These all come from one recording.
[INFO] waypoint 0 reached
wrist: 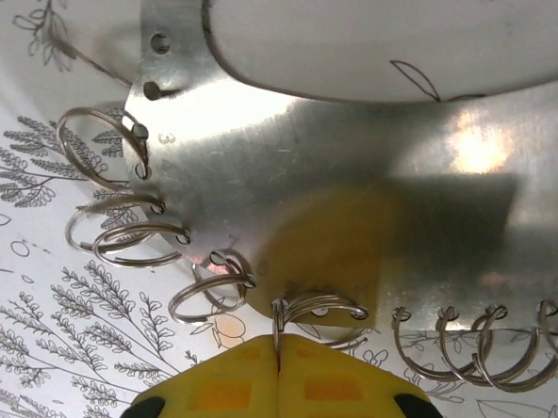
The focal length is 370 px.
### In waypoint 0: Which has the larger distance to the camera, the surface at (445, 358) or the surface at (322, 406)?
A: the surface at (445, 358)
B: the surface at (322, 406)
A

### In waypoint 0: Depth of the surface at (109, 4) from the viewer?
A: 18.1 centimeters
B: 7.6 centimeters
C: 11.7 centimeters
B

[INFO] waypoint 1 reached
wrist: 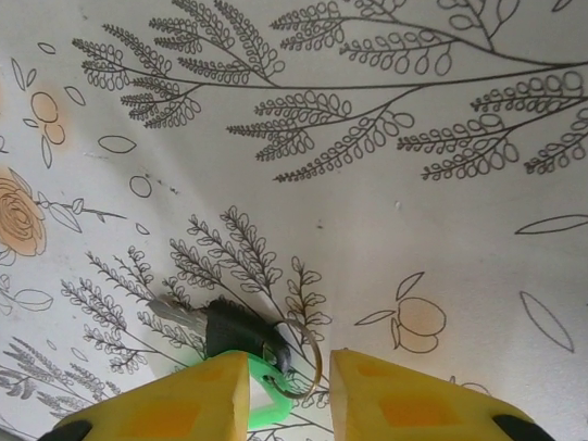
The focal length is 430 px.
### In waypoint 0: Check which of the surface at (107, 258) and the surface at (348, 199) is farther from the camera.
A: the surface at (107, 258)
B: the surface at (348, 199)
A

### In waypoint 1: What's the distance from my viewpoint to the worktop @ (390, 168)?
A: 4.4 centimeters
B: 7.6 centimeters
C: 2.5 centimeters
B

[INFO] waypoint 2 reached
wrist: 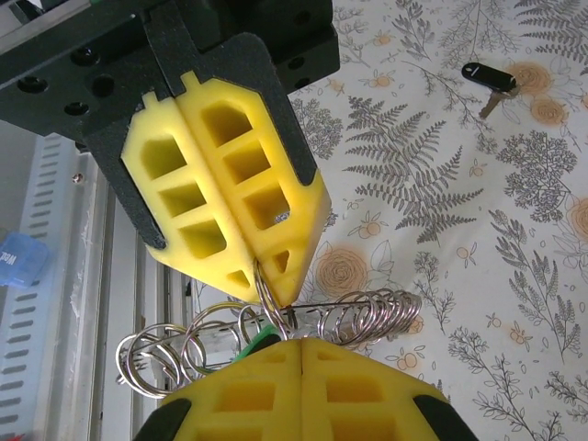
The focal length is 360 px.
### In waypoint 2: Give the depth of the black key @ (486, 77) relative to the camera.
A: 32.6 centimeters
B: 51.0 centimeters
A

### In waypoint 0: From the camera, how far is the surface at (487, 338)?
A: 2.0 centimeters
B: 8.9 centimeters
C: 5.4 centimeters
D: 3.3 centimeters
B

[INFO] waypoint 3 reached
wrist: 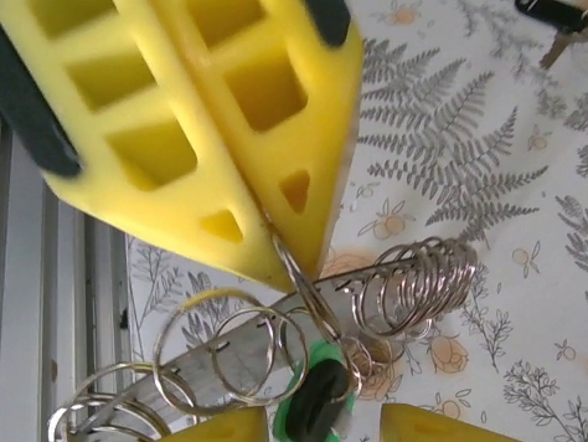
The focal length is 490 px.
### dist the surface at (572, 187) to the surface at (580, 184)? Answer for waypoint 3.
0.5 centimeters.

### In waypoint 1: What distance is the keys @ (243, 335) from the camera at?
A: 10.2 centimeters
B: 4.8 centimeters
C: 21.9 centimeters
A

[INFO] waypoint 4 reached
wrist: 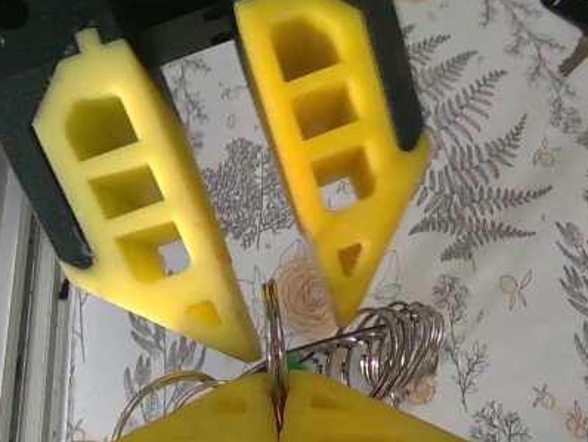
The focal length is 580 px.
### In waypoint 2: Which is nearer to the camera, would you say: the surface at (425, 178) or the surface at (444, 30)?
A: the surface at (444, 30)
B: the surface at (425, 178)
B

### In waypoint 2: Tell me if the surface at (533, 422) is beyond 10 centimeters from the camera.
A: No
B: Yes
B

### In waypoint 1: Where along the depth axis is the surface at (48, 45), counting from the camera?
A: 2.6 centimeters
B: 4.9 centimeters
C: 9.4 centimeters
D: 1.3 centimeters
C

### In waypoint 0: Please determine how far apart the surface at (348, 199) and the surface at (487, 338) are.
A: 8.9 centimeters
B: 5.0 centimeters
B

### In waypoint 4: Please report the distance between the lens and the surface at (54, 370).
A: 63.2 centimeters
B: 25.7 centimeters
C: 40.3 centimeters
B

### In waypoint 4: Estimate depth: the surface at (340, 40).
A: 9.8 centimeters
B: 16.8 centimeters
A

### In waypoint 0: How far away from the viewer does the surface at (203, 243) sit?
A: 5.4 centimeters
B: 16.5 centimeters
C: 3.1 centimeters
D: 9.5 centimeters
D

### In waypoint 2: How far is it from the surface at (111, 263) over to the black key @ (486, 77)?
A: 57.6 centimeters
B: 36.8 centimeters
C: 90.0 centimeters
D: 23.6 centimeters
B

